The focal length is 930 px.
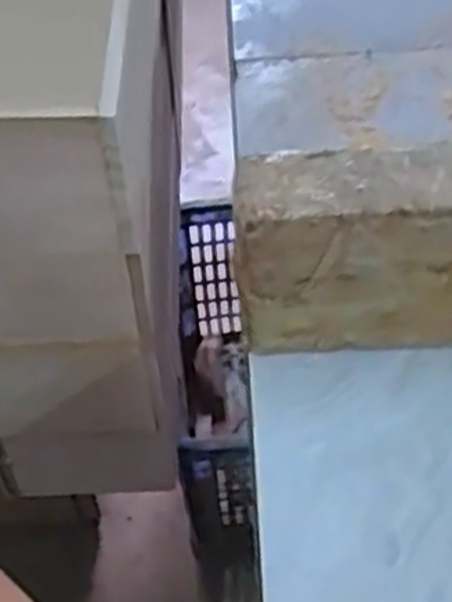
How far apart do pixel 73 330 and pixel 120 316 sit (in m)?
0.03

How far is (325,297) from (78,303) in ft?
0.49

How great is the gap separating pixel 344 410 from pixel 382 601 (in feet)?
0.31

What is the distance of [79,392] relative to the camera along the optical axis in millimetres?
586

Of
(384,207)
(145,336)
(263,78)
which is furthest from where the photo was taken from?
(263,78)

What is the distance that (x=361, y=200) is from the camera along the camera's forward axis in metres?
0.40

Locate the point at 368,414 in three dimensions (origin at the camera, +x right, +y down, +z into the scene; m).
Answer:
(0.068, 0.055, 0.444)

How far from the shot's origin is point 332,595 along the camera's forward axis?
38.9 centimetres

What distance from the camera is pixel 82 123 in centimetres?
41.0

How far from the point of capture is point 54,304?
511mm

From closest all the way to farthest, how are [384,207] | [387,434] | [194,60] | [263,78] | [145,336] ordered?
[384,207]
[387,434]
[145,336]
[263,78]
[194,60]

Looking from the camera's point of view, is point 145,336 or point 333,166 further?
point 145,336

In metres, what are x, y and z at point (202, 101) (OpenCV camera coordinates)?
(-0.042, -0.351, 1.649)

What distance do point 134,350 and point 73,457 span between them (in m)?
0.14

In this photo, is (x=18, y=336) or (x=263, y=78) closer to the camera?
(x=18, y=336)

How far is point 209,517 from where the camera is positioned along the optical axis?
1042mm

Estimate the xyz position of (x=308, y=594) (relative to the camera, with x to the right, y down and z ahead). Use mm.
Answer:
(35, 124, 388)

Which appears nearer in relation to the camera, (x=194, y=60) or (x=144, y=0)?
(x=144, y=0)

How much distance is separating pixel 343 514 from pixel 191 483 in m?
0.58

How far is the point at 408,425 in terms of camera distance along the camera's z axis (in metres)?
0.44

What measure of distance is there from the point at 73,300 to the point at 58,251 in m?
0.04

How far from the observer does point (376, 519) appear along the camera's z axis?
0.41 m

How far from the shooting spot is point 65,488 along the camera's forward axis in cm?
67.9
